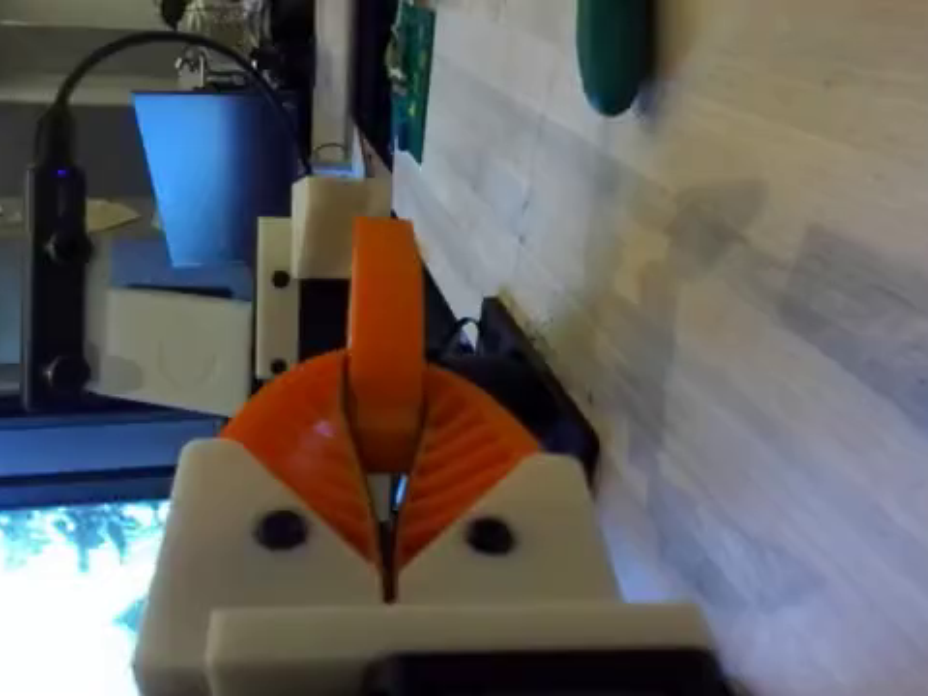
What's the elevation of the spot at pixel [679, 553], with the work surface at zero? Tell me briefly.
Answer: It's 0.0 centimeters up.
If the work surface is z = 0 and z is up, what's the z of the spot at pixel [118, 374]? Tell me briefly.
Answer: Its height is 26.6 centimeters.
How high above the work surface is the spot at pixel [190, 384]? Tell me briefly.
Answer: It's 22.9 centimeters up.
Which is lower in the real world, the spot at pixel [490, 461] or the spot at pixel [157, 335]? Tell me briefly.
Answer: It's the spot at pixel [490, 461].
